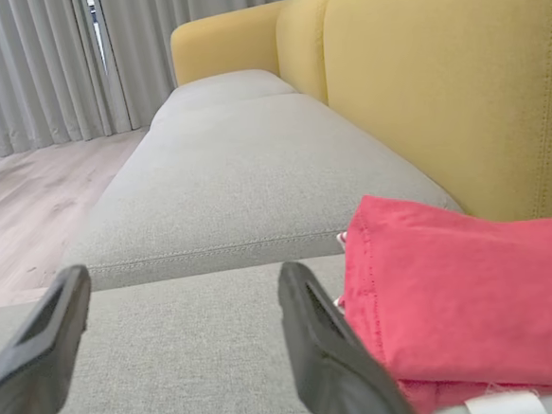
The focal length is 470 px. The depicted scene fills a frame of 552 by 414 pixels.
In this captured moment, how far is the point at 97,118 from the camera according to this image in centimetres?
357.0

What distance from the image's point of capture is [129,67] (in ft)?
11.44

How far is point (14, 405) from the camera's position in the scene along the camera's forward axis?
0.07 metres

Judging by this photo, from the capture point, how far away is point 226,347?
312 mm

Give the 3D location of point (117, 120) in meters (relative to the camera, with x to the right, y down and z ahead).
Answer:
(-1.244, -0.691, 3.600)

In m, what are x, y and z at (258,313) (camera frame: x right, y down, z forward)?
(-0.013, 0.080, 0.354)

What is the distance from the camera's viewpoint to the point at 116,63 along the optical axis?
3466mm

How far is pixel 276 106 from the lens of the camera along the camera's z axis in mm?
1331

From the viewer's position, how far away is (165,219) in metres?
0.64

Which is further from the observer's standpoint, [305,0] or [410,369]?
[305,0]

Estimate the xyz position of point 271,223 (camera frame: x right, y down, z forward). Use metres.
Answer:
(-0.007, 0.021, 0.608)

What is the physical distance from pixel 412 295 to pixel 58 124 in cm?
382.3

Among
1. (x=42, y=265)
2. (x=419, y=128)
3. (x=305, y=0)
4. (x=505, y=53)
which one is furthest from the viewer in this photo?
(x=305, y=0)

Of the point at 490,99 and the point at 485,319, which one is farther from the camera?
the point at 490,99

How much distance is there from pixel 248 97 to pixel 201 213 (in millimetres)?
1078

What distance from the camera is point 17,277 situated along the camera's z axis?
134.8 centimetres

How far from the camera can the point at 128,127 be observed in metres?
3.62

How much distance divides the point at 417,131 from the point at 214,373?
25.56 inches

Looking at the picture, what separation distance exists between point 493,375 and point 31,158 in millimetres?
3538

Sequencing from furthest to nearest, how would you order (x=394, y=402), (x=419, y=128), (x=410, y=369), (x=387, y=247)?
(x=419, y=128) → (x=387, y=247) → (x=410, y=369) → (x=394, y=402)

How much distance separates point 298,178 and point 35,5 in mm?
3444

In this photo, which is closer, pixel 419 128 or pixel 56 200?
pixel 419 128

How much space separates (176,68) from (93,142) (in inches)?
40.17
